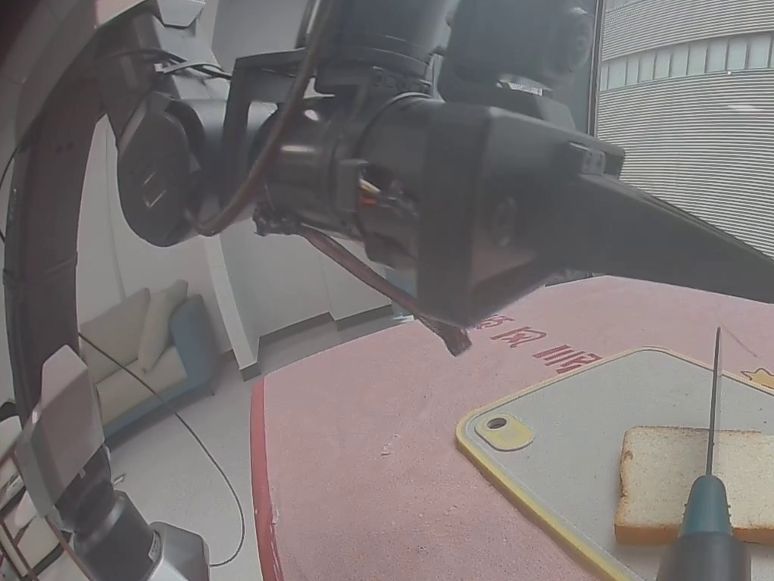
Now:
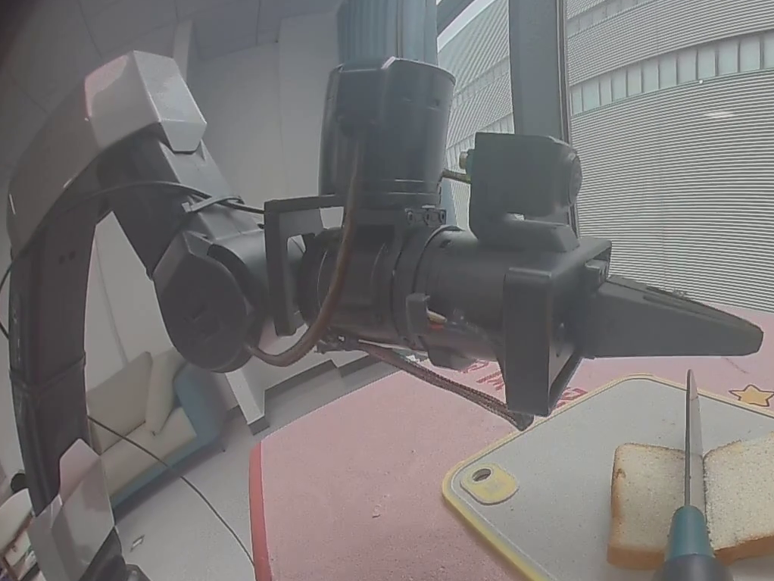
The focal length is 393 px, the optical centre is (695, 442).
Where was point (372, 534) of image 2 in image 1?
[381, 471]
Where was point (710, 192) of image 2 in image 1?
[731, 182]
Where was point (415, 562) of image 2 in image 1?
[425, 500]
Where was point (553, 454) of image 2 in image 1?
[569, 410]
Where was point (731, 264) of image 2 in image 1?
hidden
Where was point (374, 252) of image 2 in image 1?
moved
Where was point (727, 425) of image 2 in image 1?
[741, 403]
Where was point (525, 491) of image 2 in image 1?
[541, 441]
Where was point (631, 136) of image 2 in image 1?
[659, 118]
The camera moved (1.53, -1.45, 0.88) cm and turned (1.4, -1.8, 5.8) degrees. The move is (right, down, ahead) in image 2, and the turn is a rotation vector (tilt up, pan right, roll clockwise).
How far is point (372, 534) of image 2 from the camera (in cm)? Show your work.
Same point in image 1: (381, 471)
Lens distortion: too large to triangulate
Depth by eye ≈ 18.9 cm
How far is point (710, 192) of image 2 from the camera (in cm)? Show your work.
Same point in image 1: (731, 182)
Lens distortion: too large to triangulate
Depth by eye ≈ 92.0 cm
